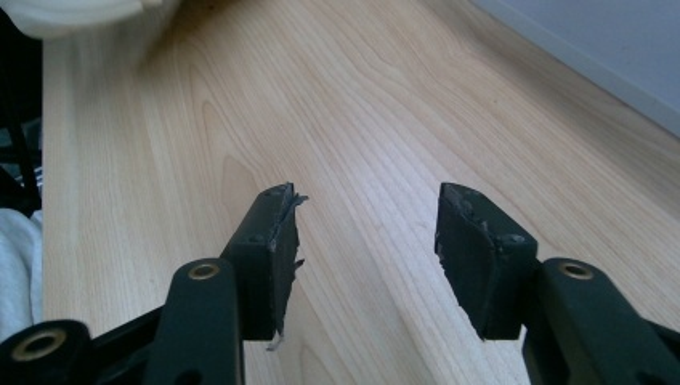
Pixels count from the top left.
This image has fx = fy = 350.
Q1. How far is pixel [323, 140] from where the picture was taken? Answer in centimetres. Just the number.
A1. 22.0

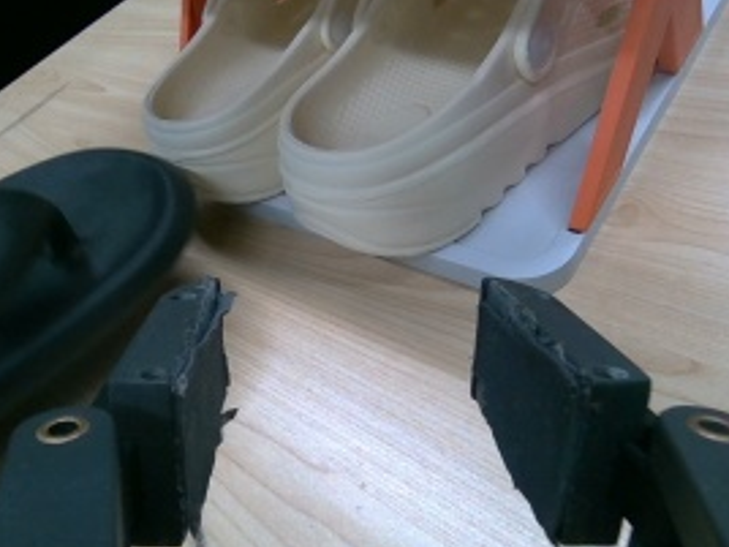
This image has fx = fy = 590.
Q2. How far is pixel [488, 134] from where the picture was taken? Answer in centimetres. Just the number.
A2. 23.1

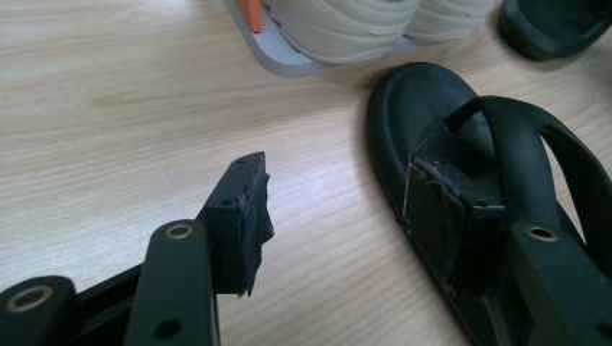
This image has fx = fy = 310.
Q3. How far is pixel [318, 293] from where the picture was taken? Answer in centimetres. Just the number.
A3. 16.1

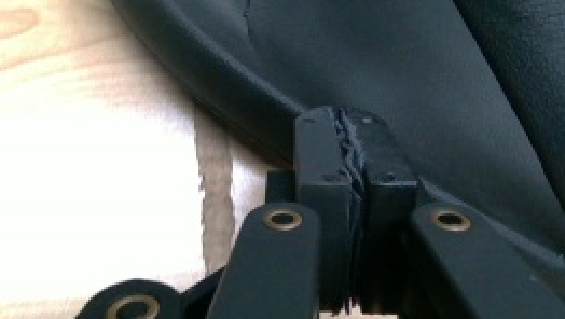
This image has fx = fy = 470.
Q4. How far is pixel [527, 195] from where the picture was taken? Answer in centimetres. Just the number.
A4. 10.2

